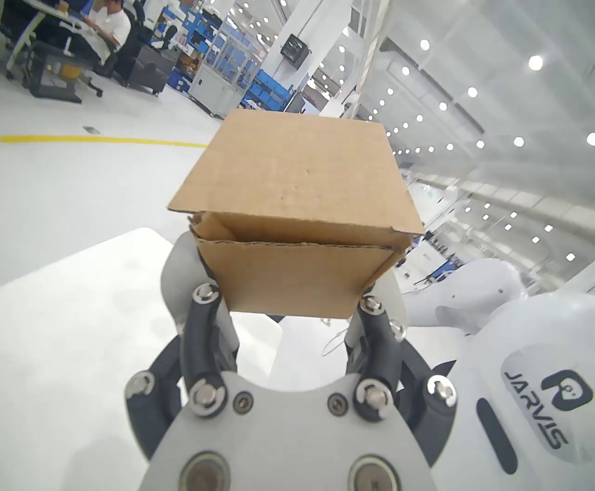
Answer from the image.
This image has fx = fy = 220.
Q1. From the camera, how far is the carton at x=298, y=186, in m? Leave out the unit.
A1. 0.08

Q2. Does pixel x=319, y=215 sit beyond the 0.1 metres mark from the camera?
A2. no

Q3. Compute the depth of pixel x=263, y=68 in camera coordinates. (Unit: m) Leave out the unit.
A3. 6.37

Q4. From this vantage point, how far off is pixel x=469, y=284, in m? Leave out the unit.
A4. 0.37

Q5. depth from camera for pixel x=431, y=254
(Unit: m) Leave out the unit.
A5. 7.34

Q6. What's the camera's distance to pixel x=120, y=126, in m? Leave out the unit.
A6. 2.38

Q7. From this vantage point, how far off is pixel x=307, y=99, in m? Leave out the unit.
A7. 7.94

